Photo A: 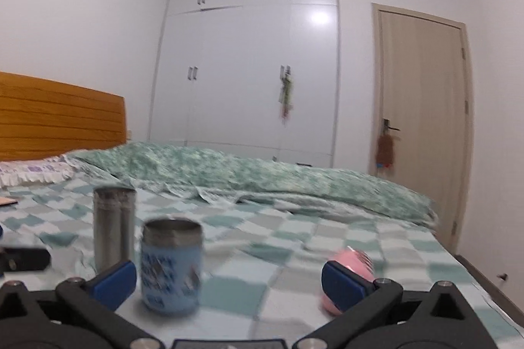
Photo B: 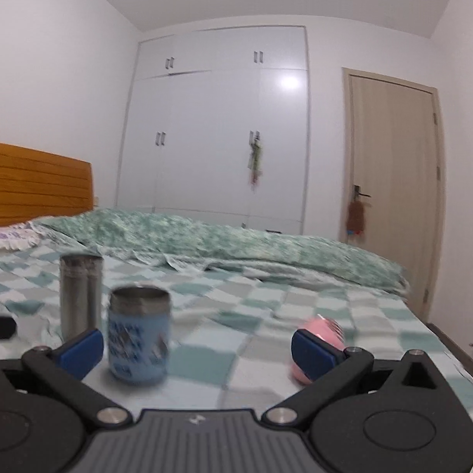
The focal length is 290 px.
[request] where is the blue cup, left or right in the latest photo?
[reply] left
